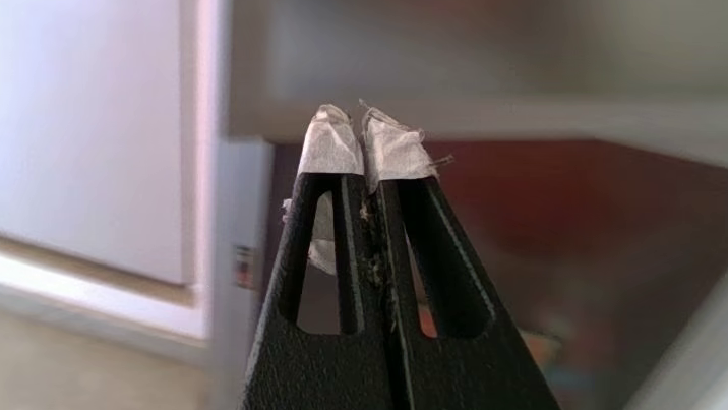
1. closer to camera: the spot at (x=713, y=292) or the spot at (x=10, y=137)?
the spot at (x=713, y=292)
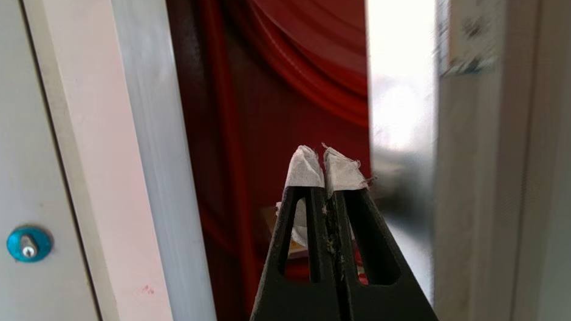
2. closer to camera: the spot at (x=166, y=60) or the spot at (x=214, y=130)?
the spot at (x=166, y=60)
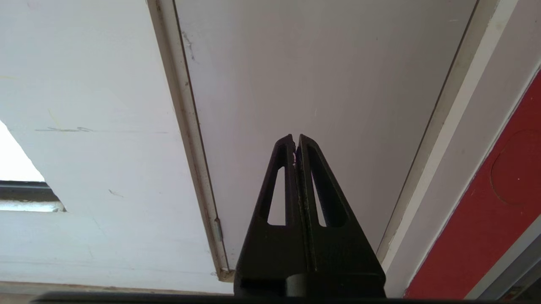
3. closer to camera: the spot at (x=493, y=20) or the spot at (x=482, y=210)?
the spot at (x=493, y=20)
